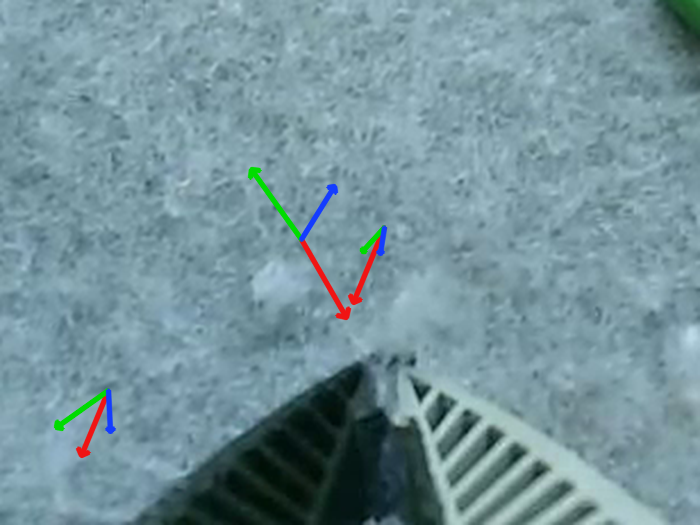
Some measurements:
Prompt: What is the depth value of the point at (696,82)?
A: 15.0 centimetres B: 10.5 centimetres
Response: A: 15.0 centimetres

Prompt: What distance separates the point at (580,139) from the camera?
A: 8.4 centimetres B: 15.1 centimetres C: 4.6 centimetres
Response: B: 15.1 centimetres

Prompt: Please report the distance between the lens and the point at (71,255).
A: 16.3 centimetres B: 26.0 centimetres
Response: A: 16.3 centimetres

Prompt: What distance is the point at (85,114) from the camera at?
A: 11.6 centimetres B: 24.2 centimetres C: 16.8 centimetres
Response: C: 16.8 centimetres

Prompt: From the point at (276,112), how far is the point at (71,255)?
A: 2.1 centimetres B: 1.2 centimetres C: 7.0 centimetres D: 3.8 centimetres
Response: D: 3.8 centimetres

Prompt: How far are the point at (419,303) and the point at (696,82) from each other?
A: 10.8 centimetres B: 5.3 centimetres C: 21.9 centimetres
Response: B: 5.3 centimetres

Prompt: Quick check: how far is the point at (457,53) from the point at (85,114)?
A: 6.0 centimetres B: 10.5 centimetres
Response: A: 6.0 centimetres

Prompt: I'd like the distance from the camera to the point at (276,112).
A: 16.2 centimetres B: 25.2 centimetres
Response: A: 16.2 centimetres

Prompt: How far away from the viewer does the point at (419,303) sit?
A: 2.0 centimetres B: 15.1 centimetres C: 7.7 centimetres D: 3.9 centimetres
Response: B: 15.1 centimetres

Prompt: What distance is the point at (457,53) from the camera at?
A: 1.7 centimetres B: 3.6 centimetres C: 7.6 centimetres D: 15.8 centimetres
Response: D: 15.8 centimetres

